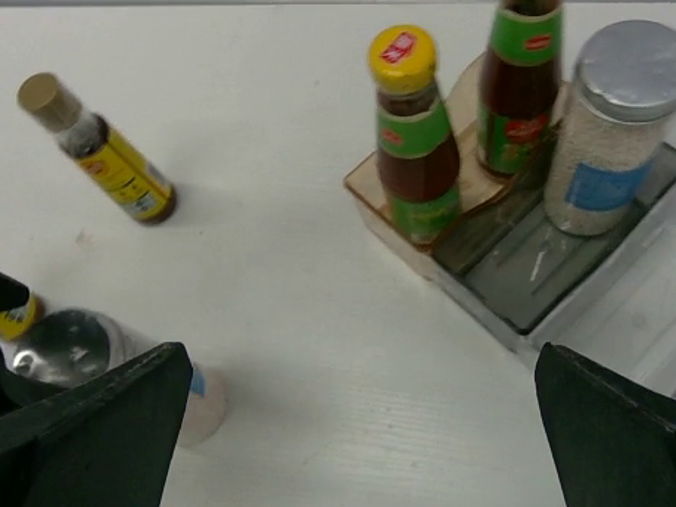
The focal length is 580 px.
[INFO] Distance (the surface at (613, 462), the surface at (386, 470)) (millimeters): 301
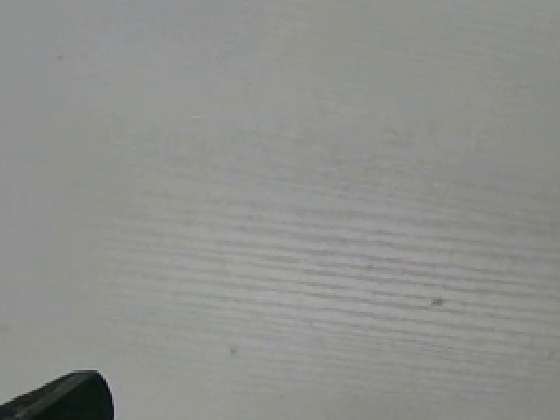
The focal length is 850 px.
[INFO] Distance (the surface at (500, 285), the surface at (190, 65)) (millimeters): 139
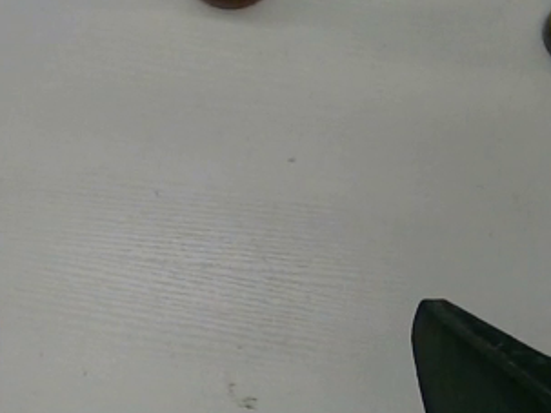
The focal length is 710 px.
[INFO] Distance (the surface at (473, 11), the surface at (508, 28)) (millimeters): 21
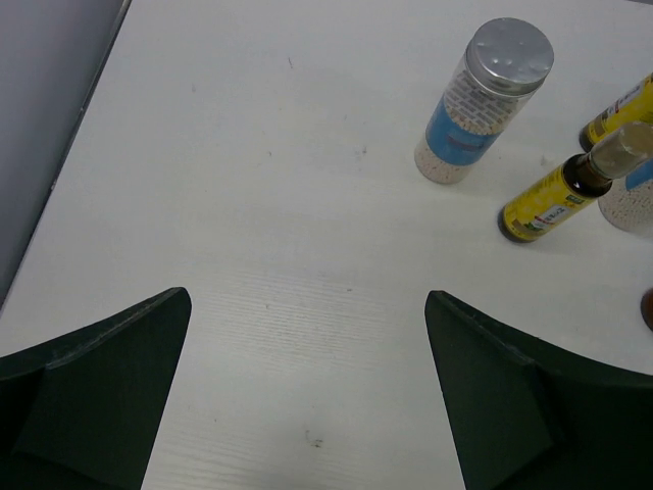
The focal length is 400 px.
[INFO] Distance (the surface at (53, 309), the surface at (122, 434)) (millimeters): 299
